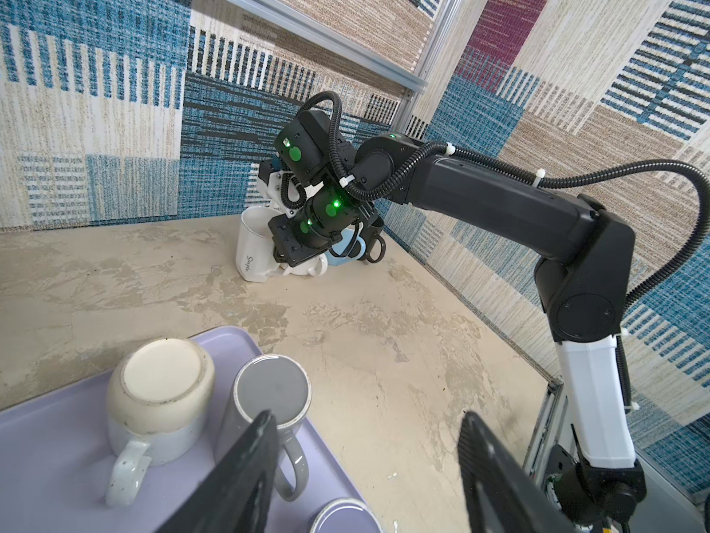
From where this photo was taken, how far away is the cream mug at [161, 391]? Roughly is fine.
27 centimeters.
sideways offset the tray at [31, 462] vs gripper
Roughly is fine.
Left by 30 centimeters.
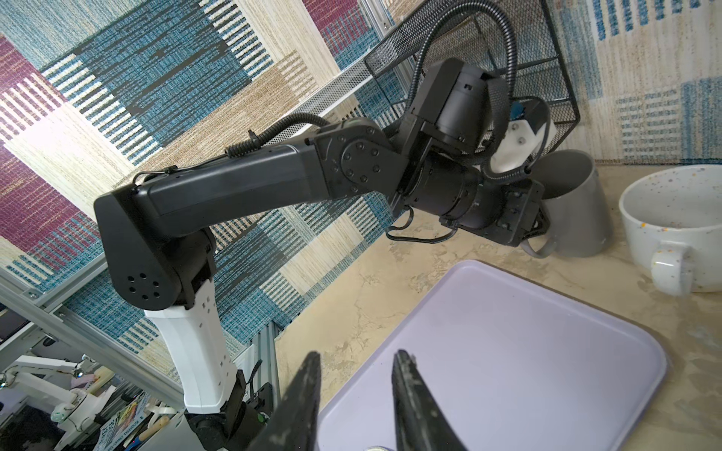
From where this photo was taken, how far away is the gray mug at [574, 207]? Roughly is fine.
30 centimeters.
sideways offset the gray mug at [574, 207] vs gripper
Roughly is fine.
Right by 26 centimeters.
